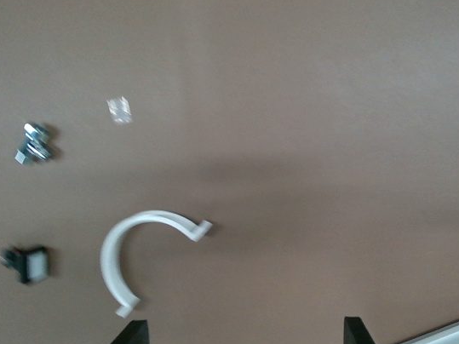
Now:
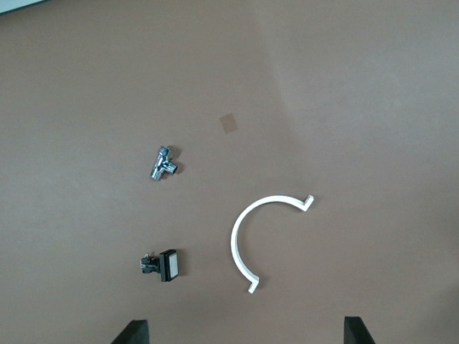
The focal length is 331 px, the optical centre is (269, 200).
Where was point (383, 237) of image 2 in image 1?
[287, 288]
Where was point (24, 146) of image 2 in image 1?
out of view
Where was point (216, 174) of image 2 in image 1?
[99, 170]
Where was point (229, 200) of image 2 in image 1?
[111, 205]
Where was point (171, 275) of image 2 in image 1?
[30, 276]
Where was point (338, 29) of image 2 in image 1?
[279, 8]
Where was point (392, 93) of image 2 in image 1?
[334, 113]
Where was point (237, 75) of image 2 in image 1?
[136, 48]
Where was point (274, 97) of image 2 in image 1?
[180, 87]
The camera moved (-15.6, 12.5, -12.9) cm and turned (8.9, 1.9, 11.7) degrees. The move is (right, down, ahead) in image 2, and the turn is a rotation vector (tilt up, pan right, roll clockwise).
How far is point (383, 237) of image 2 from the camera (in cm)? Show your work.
Same point in image 1: (287, 288)
Lens distortion: small
With the camera's turn undone = (287, 288) rotated by (-8.9, -1.9, -11.7) degrees = (301, 340)
Parallax in y = 340 - 237 = 103 px
Pixels from centre = 340 - 200 = 140 px
Depth = (focal length · move down - pixels from centre · move ahead) / parallax = (331 · 12.5 - 140 · (-12.9)) / 103 = (4137.5 - (-1806)) / 103 = 5943.5 / 103 = 57.7 cm
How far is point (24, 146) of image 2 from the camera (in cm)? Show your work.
Same point in image 1: out of view, so can't triangulate
Estimated depth ≈ 58.0 cm
